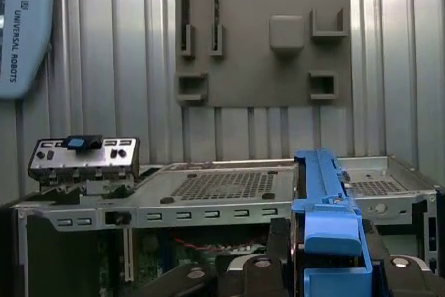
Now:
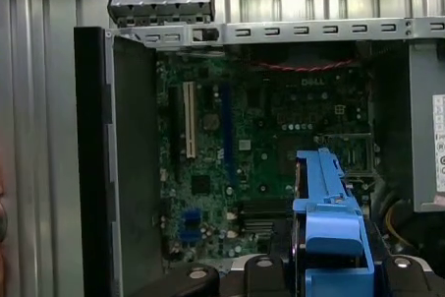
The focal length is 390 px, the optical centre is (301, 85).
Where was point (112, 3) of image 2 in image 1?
[32, 166]
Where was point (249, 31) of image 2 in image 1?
[160, 216]
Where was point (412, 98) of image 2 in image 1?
hidden
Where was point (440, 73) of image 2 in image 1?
hidden
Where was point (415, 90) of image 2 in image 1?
hidden
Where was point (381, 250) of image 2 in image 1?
on the gripper
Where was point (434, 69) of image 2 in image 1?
hidden
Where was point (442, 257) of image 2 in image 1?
out of view
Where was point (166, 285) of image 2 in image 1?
on the gripper
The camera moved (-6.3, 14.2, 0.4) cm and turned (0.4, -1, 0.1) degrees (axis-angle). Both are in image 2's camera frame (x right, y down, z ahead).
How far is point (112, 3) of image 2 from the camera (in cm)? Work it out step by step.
In image 1: (32, 166)
Lens distortion: small
Corrected for the turn = (32, 166) rotated by (-0.4, 1, -0.1) degrees = (42, 168)
Parallax in y = 168 - 3 = 165 px
Pixels from centre = 168 - 85 = 83 px
Depth = (focal length * move down - pixels from centre * move ahead) / parallax = (390 * 14.2 - 83 * 0.4) / 165 = (5538 - 33.2) / 165 = 5504.8 / 165 = 33.4 cm
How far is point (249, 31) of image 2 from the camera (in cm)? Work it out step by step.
In image 1: (160, 216)
Lens distortion: small
Corrected for the turn = (160, 216) rotated by (-0.4, 1, -0.1) degrees = (168, 218)
Parallax in y = 218 - 31 = 187 px
Pixels from centre = 218 - 85 = 133 px
Depth = (focal length * move down - pixels from centre * move ahead) / parallax = (390 * 14.2 - 133 * 0.4) / 187 = (5538 - 53.2) / 187 = 5484.8 / 187 = 29.3 cm
